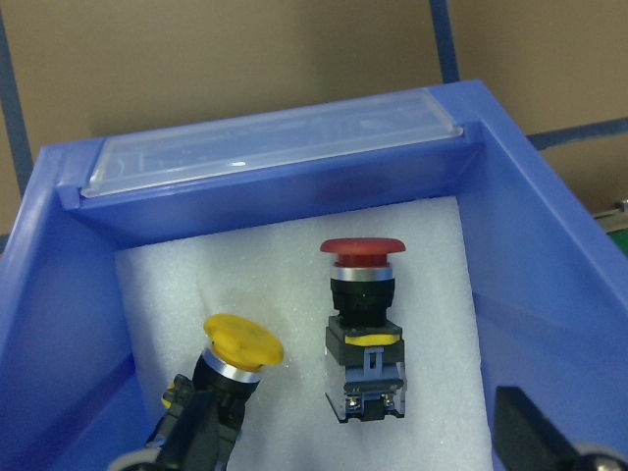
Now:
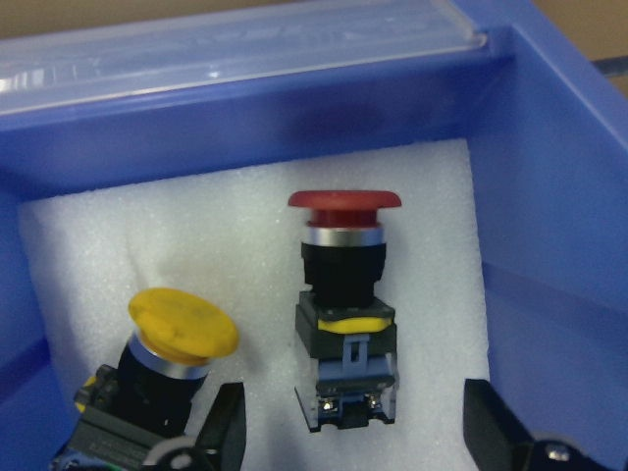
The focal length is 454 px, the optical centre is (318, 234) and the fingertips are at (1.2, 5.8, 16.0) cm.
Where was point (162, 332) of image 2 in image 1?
[231, 345]
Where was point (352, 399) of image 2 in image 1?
[371, 397]
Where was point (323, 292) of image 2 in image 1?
[347, 316]
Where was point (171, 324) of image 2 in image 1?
[237, 339]
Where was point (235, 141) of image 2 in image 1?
[279, 205]
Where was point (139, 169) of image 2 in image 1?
[207, 225]
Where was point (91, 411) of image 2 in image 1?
[175, 407]
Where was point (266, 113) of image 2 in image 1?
[302, 185]
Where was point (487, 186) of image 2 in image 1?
[473, 234]
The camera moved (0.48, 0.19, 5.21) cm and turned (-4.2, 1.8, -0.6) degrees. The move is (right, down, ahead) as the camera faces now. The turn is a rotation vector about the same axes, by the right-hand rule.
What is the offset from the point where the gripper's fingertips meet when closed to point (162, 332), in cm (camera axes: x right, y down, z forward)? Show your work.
Match in image 1: (231, 345)
Lens distortion: small
With the camera's turn undone = (231, 345) rotated by (4.2, -1.8, 0.6) degrees = (217, 310)
Disparity in x = 217 - 162 = 55 px
Pixels from centre = 217 - 318 = -101 px
Depth = (focal length · move right - pixels from centre · move ahead) / disparity = (454 · 0.48 - (-101) · 5.21) / 55 = (217.92 - (-526.21)) / 55 = 744.13 / 55 = 13.5 cm
Right of the camera = (x - centre x) · depth / focal length = (162 - 318) · 13.5 / 454 = -4.6 cm
Down from the camera = (y - centre y) · depth / focal length = (332 - 234) · 13.5 / 454 = 2.9 cm
Offset = (right, down, depth) - fingertips = (-4.6, 2.9, 13.5) - (1.2, 5.8, 16.0) = (-5.8, -2.9, -2.5) cm
Between the fingers? no
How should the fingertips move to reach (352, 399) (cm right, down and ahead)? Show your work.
Match in image 1: (371, 397)
Lens distortion: small
With the camera's turn undone = (371, 397) rotated by (4.2, -1.8, 0.6) degrees = (354, 360)
Disparity in y = 360 - 399 = -39 px
Pixels from centre = 360 - 234 = 126 px
Depth = (focal length · move down - pixels from centre · move ahead) / disparity = (454 · 0.19 - 126 · 5.21) / (-39) = (86.26 - 656.46) / (-39) = -570.2 / (-39) = 14.6 cm
Right of the camera = (x - centre x) · depth / focal length = (352 - 318) · 14.6 / 454 = 1.1 cm
Down from the camera = (y - centre y) · depth / focal length = (399 - 234) · 14.6 / 454 = 5.3 cm
Offset = (right, down, depth) - fingertips = (1.1, 5.3, 14.6) - (1.2, 5.8, 16.0) = (-0.1, -0.5, -1.4) cm
Between the fingers? yes
